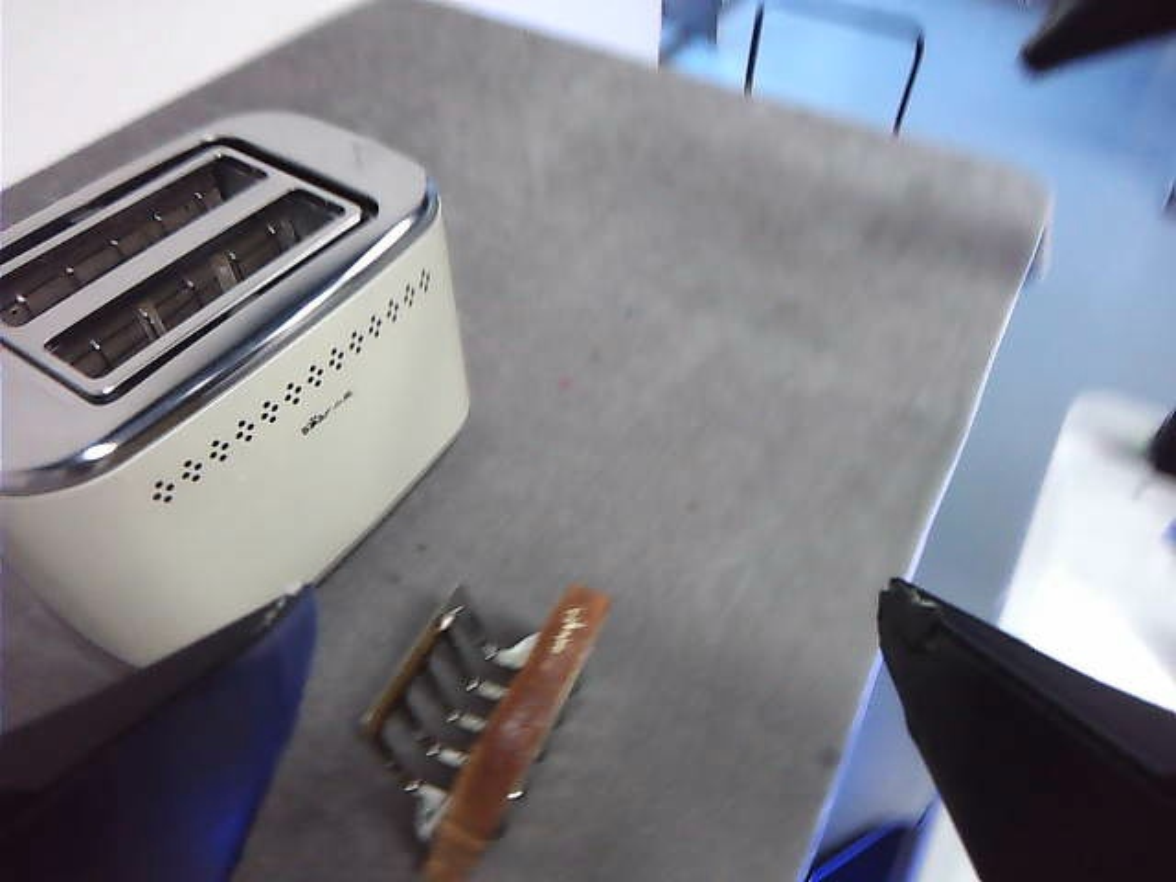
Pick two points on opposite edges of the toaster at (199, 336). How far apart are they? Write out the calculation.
True span ≈ 22.8 cm
Edges: (118, 172), (318, 577)
Span in pixels = √((318 - 118)² + (577 - 172)²) = 452 px
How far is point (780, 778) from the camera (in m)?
0.41
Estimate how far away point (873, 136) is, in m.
0.81
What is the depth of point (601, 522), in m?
0.51
